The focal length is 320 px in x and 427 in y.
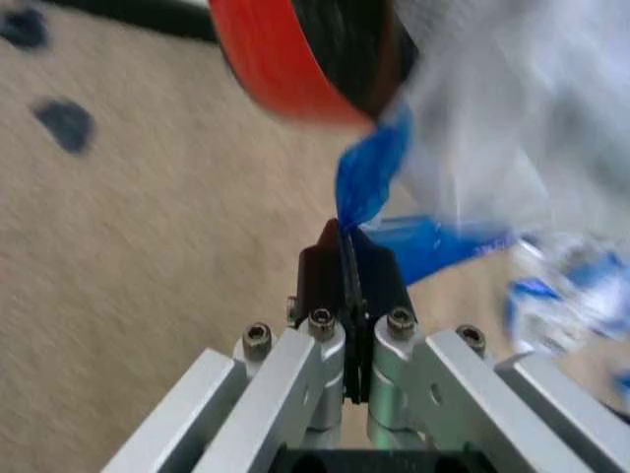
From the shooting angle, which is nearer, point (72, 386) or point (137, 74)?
point (72, 386)

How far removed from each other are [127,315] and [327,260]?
327 millimetres

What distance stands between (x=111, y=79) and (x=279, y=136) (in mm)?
246

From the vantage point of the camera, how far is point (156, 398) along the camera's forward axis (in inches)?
13.70

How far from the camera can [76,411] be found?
313 millimetres

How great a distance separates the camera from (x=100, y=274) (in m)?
0.360

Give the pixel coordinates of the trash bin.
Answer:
(295, 59)

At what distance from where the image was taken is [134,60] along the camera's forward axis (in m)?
0.455

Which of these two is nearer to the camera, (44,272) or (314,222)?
(44,272)

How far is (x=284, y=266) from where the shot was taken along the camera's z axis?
472 millimetres

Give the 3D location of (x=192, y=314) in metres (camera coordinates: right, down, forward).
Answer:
(-0.149, 0.070, 0.395)

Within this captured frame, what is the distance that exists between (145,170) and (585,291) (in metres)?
0.909

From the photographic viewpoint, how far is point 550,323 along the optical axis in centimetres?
64.8

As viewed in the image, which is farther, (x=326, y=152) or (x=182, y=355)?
(x=326, y=152)

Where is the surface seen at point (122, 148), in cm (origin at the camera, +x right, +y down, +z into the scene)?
(-24.9, -8.9, 41.4)

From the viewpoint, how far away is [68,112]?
0.395 m

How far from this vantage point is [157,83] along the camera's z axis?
46.2 cm

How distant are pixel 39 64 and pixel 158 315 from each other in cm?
28.3
